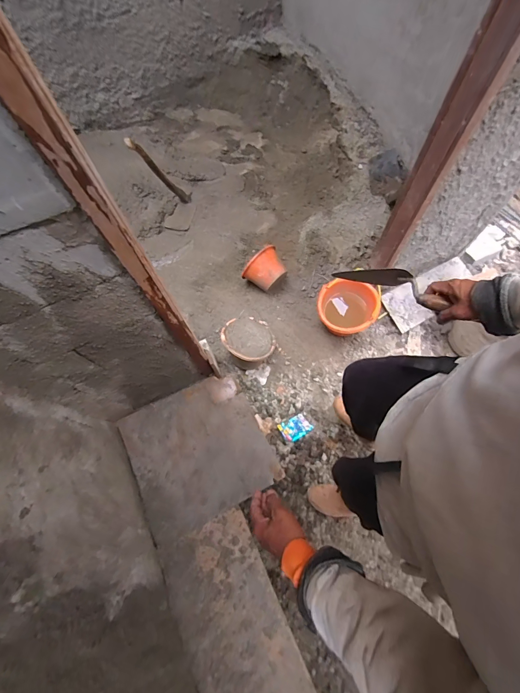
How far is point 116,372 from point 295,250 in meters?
1.13

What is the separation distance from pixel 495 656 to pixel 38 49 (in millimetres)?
2643

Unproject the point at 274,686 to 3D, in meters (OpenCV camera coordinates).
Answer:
(0.048, 1.137, 1.062)

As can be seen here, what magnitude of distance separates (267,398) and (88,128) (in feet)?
6.93

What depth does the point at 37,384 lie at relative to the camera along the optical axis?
3.092ft

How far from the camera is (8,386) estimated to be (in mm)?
867

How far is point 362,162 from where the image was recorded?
1783 mm

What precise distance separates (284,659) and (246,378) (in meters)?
1.03

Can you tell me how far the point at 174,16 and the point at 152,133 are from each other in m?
0.61

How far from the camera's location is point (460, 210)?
49.25 inches

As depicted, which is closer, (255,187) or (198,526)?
(198,526)

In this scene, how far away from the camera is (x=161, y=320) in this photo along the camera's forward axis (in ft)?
3.15

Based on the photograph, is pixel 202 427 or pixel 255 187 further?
pixel 255 187

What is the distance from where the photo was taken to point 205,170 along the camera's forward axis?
2.04 meters

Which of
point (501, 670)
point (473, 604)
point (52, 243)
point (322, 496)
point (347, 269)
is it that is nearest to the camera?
point (501, 670)

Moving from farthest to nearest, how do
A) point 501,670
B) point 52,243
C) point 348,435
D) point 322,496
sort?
point 348,435 > point 322,496 > point 52,243 > point 501,670

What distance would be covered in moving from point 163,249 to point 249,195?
639 mm

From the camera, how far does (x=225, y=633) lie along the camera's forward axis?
1124mm

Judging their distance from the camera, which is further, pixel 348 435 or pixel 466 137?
pixel 348 435

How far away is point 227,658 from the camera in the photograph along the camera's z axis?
1.10 metres

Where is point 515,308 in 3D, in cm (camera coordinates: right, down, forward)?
(37.9, -5.6, 47.2)

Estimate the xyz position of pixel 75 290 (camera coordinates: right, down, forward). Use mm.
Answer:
(-407, -123, 702)

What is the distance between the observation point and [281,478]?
1.31 m
